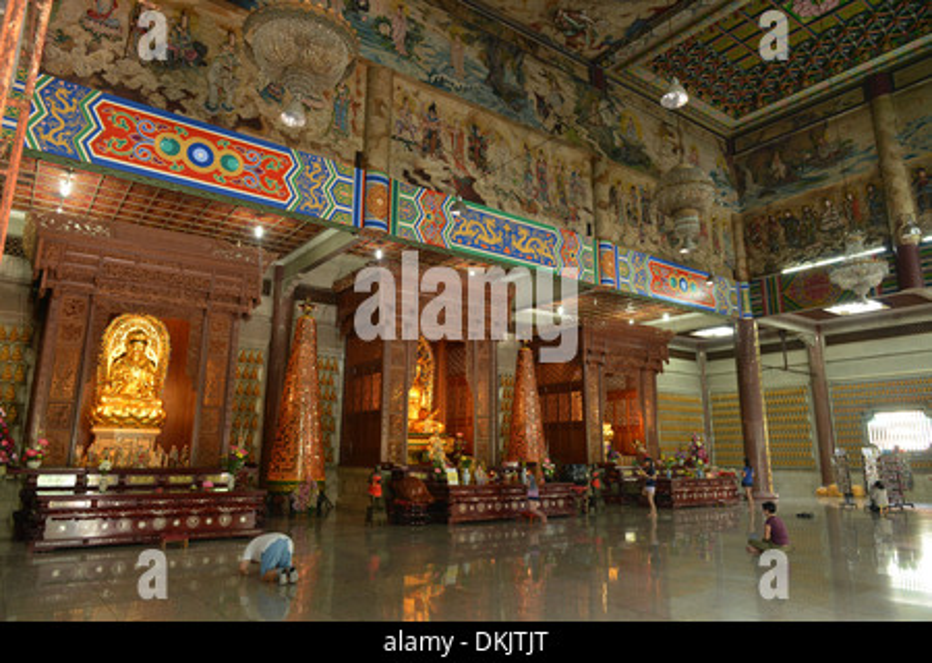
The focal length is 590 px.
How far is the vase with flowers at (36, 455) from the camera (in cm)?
686.7
